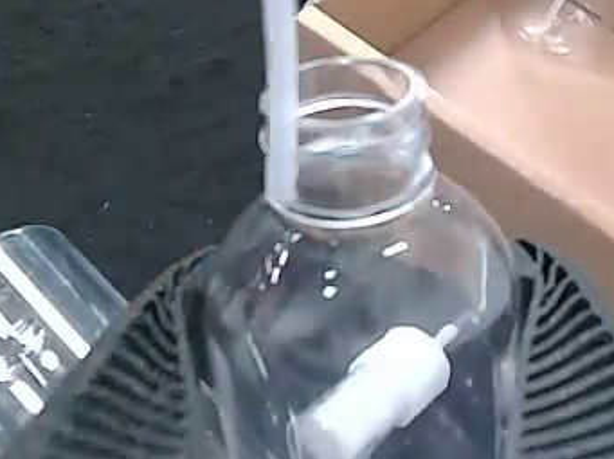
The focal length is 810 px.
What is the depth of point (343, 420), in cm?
9.9
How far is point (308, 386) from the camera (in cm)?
10.1
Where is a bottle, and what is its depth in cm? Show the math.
Position in the image: (361, 321)
Edge pixels: (204, 308), (515, 308)
Apparent size = 515 - 204 = 311 px
Physical size ≈ 4.1 cm
Distance from the camera = focal length * physical size / apparent size = 810 * 4.1 / 311 = 10.7 cm
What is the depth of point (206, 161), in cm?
24.4
